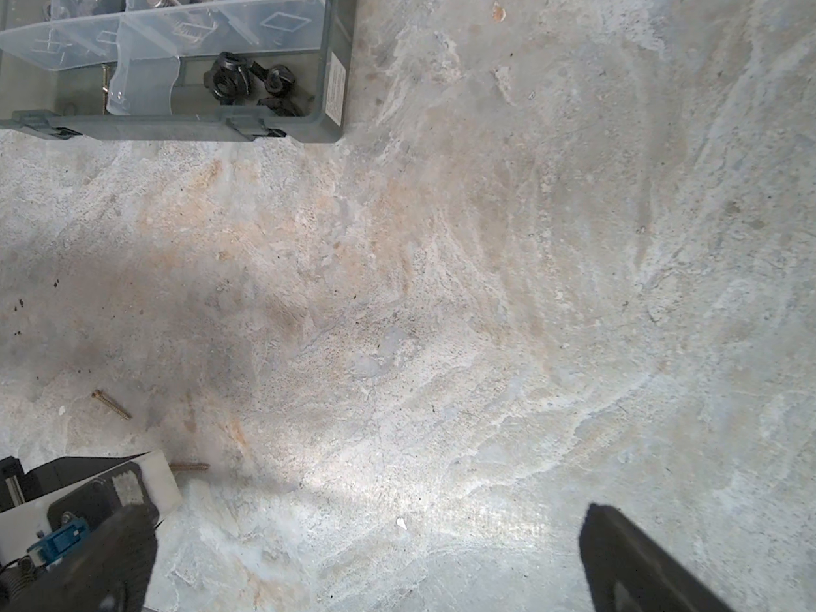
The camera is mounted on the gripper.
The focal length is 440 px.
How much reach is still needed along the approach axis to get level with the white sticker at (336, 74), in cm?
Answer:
approximately 23.3 cm
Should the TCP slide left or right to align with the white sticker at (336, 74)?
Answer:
left
